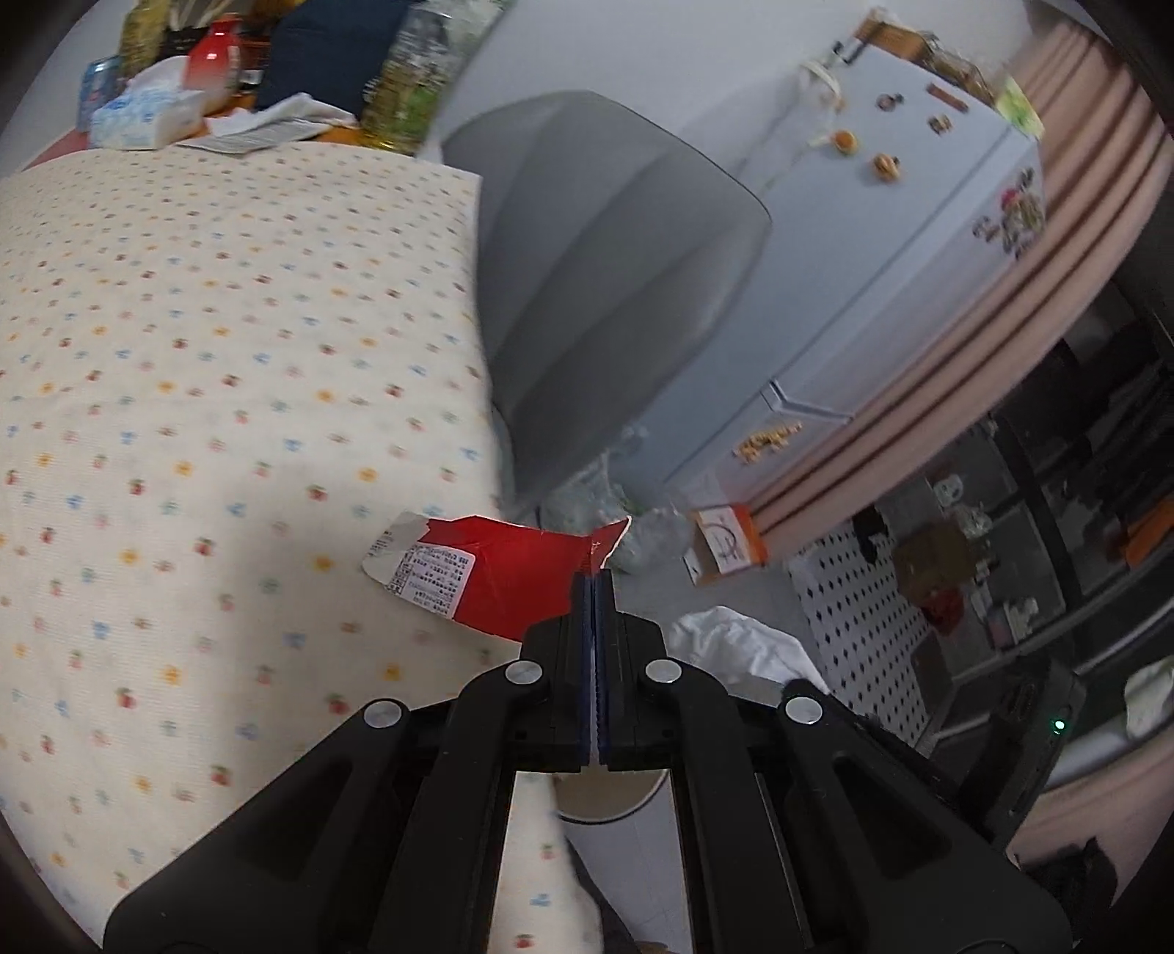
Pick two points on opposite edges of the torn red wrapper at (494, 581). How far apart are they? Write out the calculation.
True size ≈ 4.0 cm
Edges: (494, 634), (496, 521)
Apparent size = sqrt((496 - 494)^2 + (634 - 521)^2) = 113 px
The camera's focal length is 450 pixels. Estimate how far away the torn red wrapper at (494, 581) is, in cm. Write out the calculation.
Depth = focal length * true size / apparent size = 450 * 4.0 / 113 = 15.9 cm
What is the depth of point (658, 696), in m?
0.073
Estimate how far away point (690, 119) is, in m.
0.796
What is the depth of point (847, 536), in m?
2.000
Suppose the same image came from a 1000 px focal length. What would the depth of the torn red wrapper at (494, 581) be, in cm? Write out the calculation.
Depth = focal length * true size / apparent size = 1000 * 4.0 / 113 = 35.4 cm
